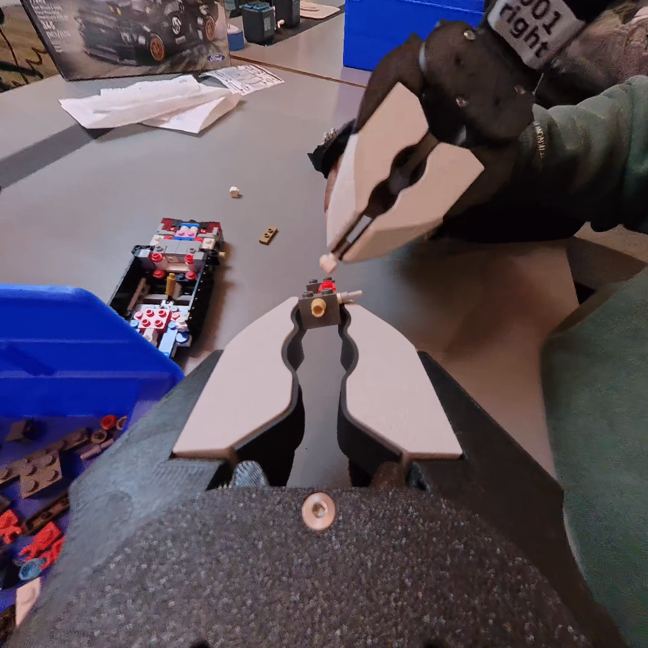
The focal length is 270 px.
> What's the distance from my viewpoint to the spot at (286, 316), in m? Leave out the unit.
0.111
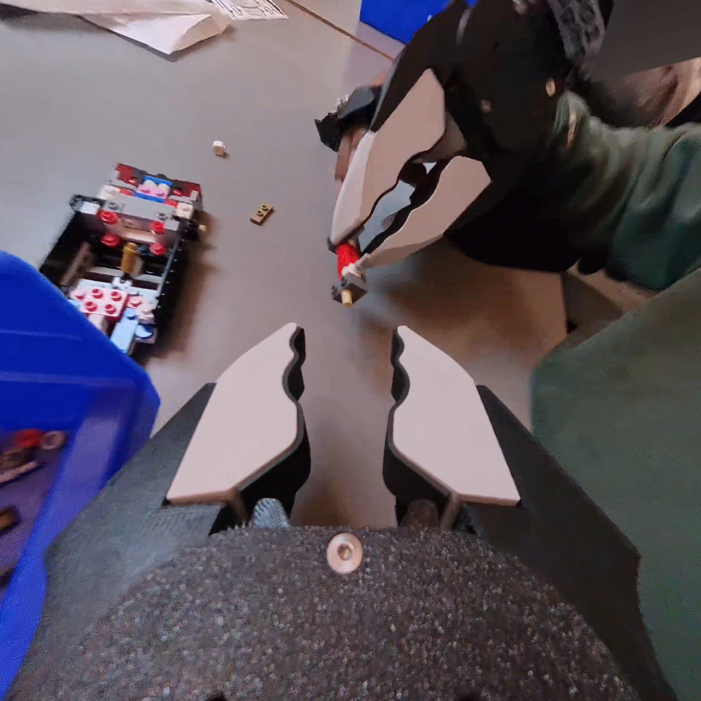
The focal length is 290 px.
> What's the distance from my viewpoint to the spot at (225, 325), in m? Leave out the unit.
0.181
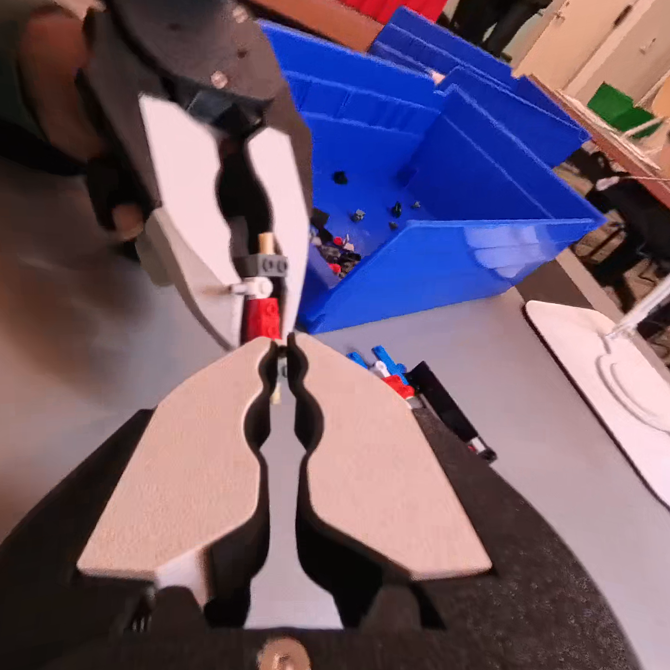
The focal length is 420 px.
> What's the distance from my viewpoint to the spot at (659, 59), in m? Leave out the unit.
4.617
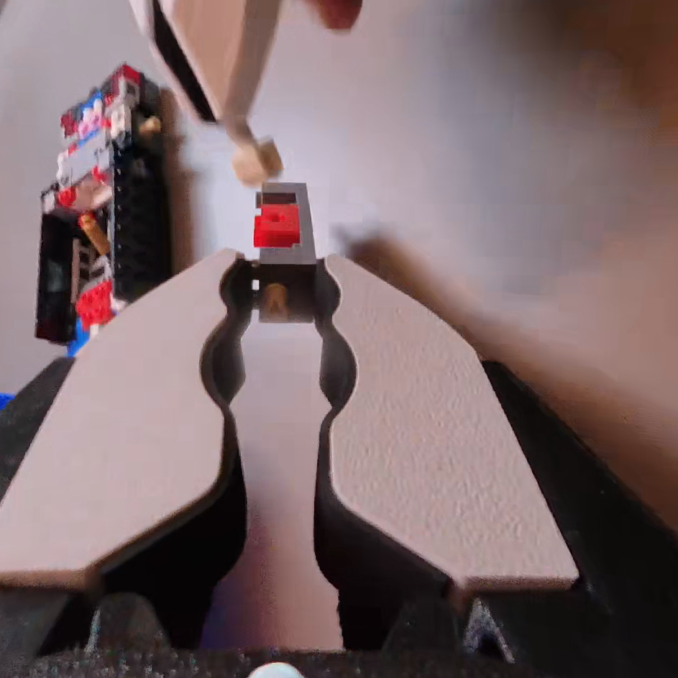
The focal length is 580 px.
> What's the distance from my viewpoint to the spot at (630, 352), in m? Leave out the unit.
0.129
